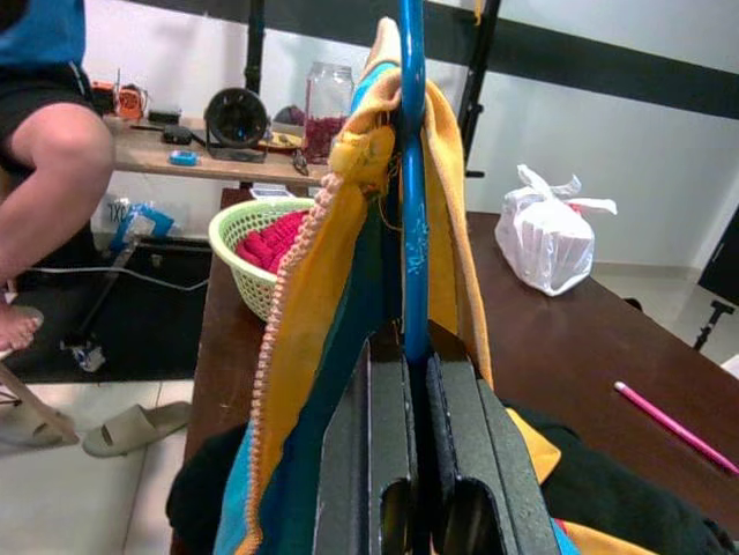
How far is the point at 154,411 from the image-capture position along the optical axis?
1.23 metres

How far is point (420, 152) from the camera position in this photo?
99 mm

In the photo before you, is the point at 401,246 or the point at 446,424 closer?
the point at 446,424

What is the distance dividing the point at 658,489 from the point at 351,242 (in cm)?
34.8

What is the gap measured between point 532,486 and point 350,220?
64 millimetres

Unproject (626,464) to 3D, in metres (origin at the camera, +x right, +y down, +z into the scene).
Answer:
(0.237, 0.177, 0.426)

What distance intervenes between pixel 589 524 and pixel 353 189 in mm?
320

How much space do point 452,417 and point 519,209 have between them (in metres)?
0.79

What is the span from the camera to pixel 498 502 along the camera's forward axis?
0.201 ft

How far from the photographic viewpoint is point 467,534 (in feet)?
0.22

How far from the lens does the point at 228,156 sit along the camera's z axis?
1.12m

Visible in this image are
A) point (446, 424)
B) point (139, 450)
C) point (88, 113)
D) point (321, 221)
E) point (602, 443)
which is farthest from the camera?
point (139, 450)

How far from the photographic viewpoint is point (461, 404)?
7.6 cm

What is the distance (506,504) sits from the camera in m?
0.06

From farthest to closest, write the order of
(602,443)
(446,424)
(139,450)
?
(139,450) > (602,443) > (446,424)

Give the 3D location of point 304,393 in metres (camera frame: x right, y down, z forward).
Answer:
(-0.017, 0.031, 0.117)

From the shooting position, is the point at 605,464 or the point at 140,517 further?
the point at 140,517

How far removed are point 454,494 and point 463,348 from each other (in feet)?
0.10

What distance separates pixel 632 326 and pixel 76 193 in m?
0.96

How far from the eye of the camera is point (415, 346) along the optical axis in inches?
3.56

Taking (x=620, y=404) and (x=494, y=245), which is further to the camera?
(x=494, y=245)

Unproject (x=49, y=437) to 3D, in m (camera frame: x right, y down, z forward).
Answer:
(-0.776, 0.400, 1.117)

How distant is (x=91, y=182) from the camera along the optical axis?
0.83 m
